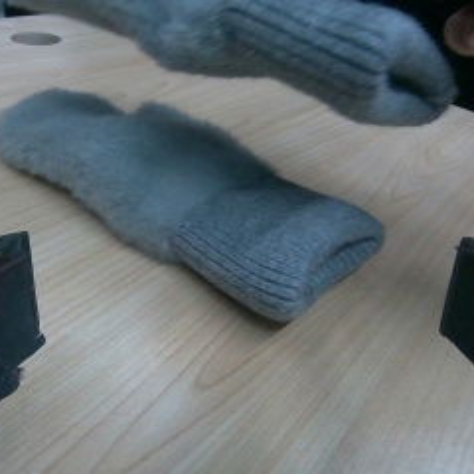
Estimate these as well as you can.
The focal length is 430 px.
I need the width of the grey knit cuff at (273, 241). Report lengths in m. Use a full sentence.
=> The breadth of the grey knit cuff at (273, 241) is about 0.066 m.
Estimate the camera's range to the grey fluffy mitten at (174, 184). Report lengths in m. Use a full sentence.
=> The depth at the grey fluffy mitten at (174, 184) is 0.209 m.
Between the grey knit cuff at (273, 241) and the grey fluffy mitten at (174, 184), what's the distance in m? Use a full sentence.
=> From the grey knit cuff at (273, 241) to the grey fluffy mitten at (174, 184) it is 0.063 m.
